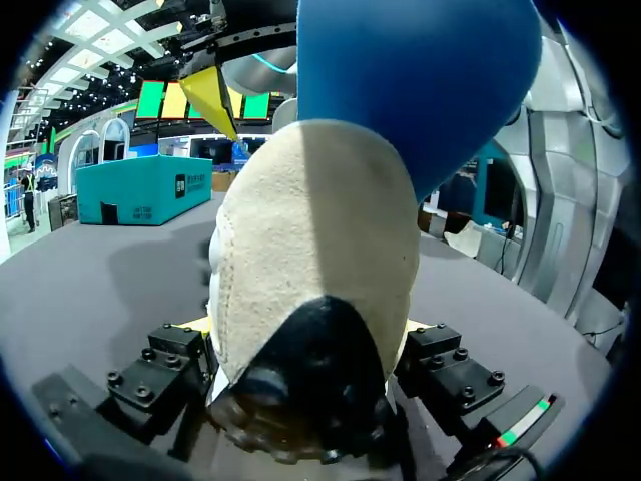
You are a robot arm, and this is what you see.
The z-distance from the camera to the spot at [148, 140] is 4042 millimeters.
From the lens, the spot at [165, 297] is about 154 millimeters away.
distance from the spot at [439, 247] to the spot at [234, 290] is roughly 430 millimeters
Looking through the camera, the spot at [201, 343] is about 69 millimeters away.
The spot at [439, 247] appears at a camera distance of 380 millimeters.
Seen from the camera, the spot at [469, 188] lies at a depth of 3429 millimeters.
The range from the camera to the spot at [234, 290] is 52 millimeters.
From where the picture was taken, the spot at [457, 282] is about 234 millimeters away.
